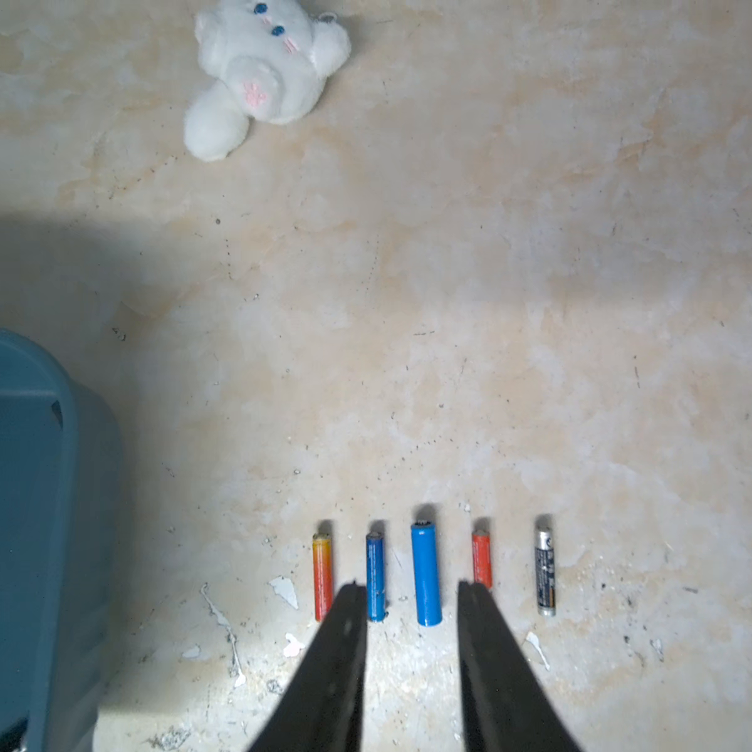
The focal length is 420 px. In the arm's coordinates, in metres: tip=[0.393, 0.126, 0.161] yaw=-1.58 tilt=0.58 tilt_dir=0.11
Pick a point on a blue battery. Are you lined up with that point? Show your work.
Blue battery: at (425, 528)
Spot straight below the gripper: (413, 495)
Offset right in the picture: about 0.006 m
Offset up in the picture: about -0.014 m
Picture right, in the arm's axes = (cos(yaw), sin(yaw)) = (cos(-1.58), sin(-1.58)) = (-0.009, -1.000)
Picture up, in the arm's axes = (-sin(yaw), cos(yaw)) = (1.000, -0.009)
Move = offset right * picture right + offset up * picture up = 0.006 * (-0.009, -1.000) + (-0.014) * (1.000, -0.009) = (-0.014, -0.006) m
New position = tip + move = (0.393, 0.126) + (-0.014, -0.006) = (0.379, 0.120) m
Distance to move = sqrt((-0.014)^2 + (-0.006)^2) = 0.015 m
Lined up (within 0.02 m)? 0.015 < 0.02, so yes
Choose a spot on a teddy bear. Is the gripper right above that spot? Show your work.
Teddy bear: at (270, 51)
Spot straight below the gripper: (413, 495)
Offset right in the picture: about -0.081 m
Offset up in the picture: about 0.230 m
Picture right, in the arm's axes = (cos(yaw), sin(yaw)) = (cos(-1.58), sin(-1.58)) = (-0.009, -1.000)
Picture up, in the arm's axes = (-sin(yaw), cos(yaw)) = (1.000, -0.009)
Move = offset right * picture right + offset up * picture up = -0.081 * (-0.009, -1.000) + 0.230 * (1.000, -0.009) = (0.231, 0.079) m
New position = tip + move = (0.393, 0.126) + (0.231, 0.079) = (0.624, 0.205) m
Distance to move = sqrt(0.231^2 + 0.079^2) = 0.244 m
Lined up (within 0.02 m)? 0.244 >= 0.02, so no
